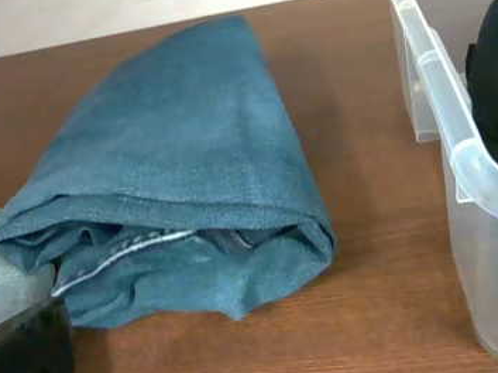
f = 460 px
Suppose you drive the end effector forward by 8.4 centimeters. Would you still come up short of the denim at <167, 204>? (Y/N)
Y.

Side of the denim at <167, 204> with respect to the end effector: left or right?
Left.

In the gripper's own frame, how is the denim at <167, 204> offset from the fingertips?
Left 7.2 centimeters, then down 5.9 centimeters, then forward 14.1 centimeters.

